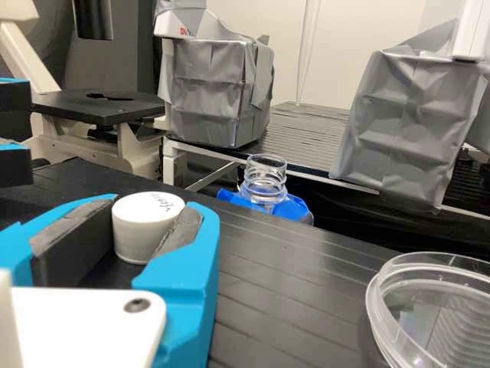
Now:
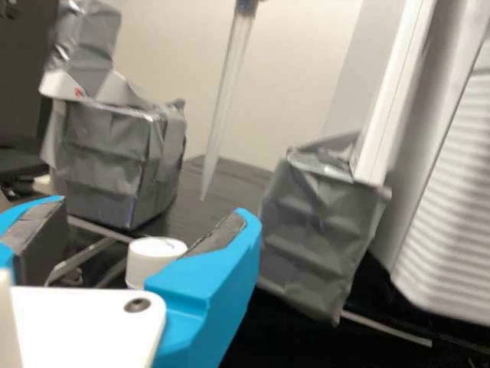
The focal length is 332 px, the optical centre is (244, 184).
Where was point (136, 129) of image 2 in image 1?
[233, 56]
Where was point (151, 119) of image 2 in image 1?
[244, 43]
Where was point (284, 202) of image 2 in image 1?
[378, 95]
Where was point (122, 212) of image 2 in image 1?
[228, 134]
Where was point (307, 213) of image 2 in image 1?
[402, 103]
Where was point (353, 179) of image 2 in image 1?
[451, 57]
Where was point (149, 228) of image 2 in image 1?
[250, 150]
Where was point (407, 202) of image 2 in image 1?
out of view
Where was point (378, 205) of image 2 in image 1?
[480, 80]
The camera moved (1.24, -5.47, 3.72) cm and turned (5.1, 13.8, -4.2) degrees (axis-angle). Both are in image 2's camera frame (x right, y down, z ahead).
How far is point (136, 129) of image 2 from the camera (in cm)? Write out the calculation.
Same point in image 1: (233, 56)
Lens distortion: small
Corrected for the turn = (233, 56) rotated by (-5.1, -13.8, 4.2) degrees = (161, 82)
Shift in y = 82 - 129 = -47 px
Pixels from centre = 82 - 184 = -102 px
Depth = (focal length * move down - pixels from centre * move ahead) / shift = (332 * (-5.47) - (-102) * 3.72) / (-47) = (-1816.04 - (-379.44)) / (-47) = -1436.6 / (-47) = 30.6 cm
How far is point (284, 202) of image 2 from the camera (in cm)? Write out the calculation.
Same point in image 1: (378, 95)
Lens distortion: small
Corrected for the turn = (378, 95) rotated by (-5.1, -13.8, 4.2) degrees = (295, 137)
Shift in y = 137 - 202 = -65 px
Pixels from centre = 137 - 184 = -47 px
Depth = (focal length * move down - pixels from centre * move ahead) / shift = (332 * (-5.47) - (-47) * 3.72) / (-65) = (-1816.04 - (-174.84)) / (-65) = -1641.2 / (-65) = 25.2 cm
